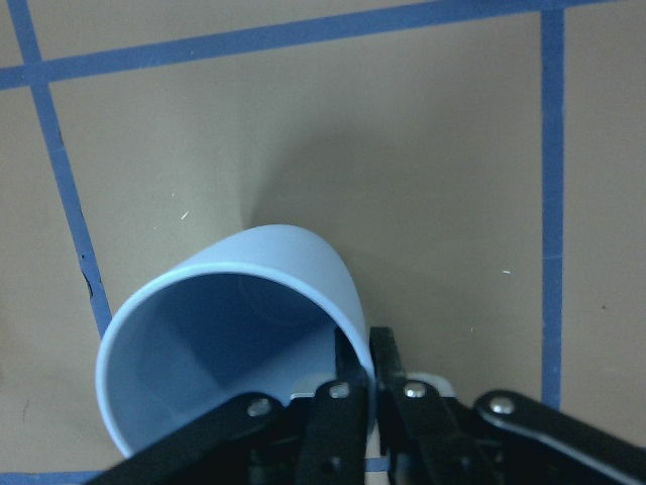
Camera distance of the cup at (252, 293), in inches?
about 9.5 in
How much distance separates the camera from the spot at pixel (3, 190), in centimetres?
about 24.7 cm
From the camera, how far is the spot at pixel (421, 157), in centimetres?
about 22.4 cm
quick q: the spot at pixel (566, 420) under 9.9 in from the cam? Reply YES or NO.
YES
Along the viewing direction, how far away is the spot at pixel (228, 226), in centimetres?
about 24.3 cm
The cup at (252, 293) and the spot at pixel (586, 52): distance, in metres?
about 0.190 m
